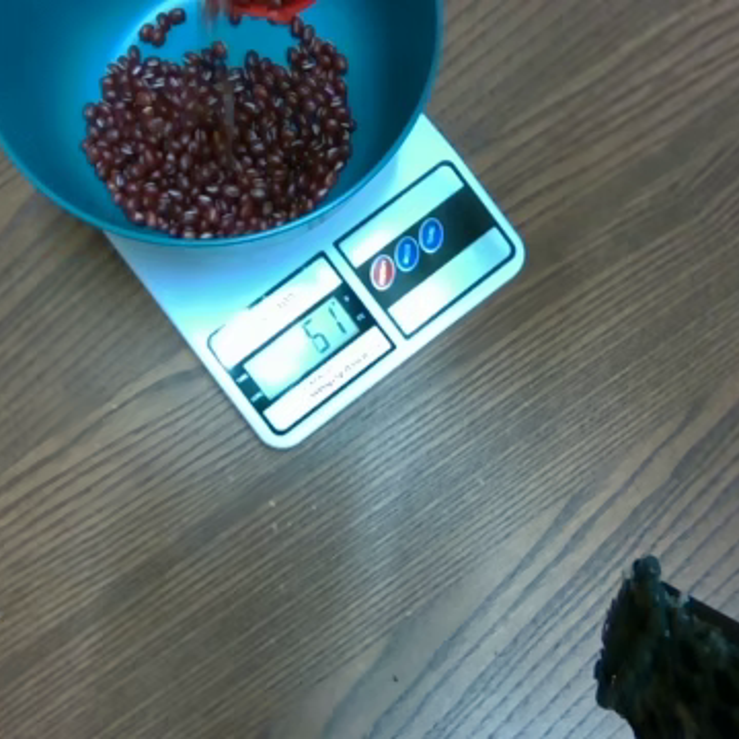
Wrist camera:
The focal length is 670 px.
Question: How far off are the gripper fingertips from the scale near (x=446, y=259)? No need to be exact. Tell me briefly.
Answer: Distance is 239 millimeters.

